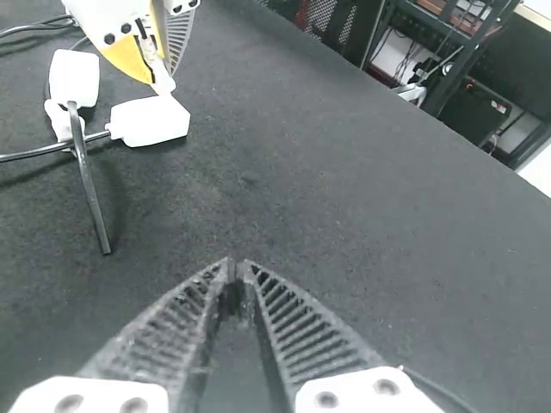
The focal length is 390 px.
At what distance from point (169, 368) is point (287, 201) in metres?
0.20

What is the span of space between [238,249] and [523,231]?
245mm

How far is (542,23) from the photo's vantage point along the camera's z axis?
3.773ft

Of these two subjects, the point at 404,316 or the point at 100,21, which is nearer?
the point at 100,21

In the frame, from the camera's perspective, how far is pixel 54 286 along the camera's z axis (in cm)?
19.8

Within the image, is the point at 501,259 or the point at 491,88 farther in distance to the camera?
the point at 491,88

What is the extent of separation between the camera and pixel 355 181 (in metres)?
0.31

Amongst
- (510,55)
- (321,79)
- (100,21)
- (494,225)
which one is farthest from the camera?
(510,55)

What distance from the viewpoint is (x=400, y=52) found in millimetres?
1978

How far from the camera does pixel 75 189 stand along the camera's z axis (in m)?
0.24

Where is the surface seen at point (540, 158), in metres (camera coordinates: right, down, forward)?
(1.133, -0.181, 1.646)

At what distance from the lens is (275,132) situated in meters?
0.32

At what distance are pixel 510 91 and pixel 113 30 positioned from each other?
1795 millimetres

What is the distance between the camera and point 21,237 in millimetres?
209

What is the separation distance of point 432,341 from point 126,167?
22.2cm

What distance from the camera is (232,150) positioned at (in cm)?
29.6

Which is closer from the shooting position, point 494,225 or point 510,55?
point 494,225

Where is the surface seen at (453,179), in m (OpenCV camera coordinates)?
(0.163, -0.020, 0.349)

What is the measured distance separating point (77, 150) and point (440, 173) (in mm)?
292

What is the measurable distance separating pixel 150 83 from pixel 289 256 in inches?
5.69

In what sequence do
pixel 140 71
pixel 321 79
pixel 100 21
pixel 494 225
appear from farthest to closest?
pixel 321 79 > pixel 494 225 > pixel 140 71 > pixel 100 21

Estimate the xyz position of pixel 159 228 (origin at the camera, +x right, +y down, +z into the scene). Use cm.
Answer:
(-6.7, 1.6, 23.6)

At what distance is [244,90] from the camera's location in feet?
1.15
